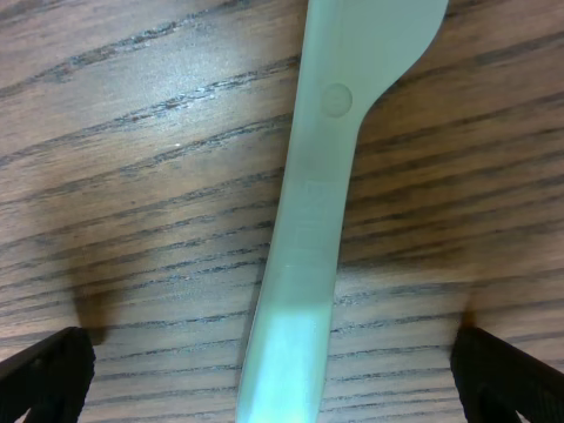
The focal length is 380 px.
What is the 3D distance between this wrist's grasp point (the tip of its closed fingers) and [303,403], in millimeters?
17

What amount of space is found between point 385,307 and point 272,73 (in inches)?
2.36

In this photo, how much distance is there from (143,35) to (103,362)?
3.31 inches

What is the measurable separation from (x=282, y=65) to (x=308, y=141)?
0.58 inches

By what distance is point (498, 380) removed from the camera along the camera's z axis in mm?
78

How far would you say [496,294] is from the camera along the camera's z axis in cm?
9.1

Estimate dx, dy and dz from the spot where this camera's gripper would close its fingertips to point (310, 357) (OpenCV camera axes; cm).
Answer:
(1.1, 0.0, -0.4)

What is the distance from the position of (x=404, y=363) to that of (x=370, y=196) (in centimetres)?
5.0

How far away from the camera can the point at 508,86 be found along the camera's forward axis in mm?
70

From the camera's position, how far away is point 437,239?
0.277 feet

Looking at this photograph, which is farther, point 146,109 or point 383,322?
point 383,322

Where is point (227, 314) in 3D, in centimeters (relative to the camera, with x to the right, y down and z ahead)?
(-1.4, 2.5, 9.4)

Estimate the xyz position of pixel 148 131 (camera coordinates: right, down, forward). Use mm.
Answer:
(-26, -16, 74)

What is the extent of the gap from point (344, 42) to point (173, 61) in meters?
0.031

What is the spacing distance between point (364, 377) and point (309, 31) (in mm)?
87

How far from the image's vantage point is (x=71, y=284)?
0.090m

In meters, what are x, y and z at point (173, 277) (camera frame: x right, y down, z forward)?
(-0.026, 0.016, 0.089)

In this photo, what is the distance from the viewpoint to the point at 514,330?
9.6 centimetres

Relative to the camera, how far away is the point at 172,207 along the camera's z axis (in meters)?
0.081

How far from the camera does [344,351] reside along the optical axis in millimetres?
99

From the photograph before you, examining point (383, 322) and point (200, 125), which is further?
point (383, 322)

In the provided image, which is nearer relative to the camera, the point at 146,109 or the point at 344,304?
the point at 146,109

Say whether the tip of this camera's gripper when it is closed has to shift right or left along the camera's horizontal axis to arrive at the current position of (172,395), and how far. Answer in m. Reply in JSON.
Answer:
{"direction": "left", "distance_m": 0.027}

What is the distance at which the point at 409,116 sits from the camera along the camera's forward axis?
0.073m
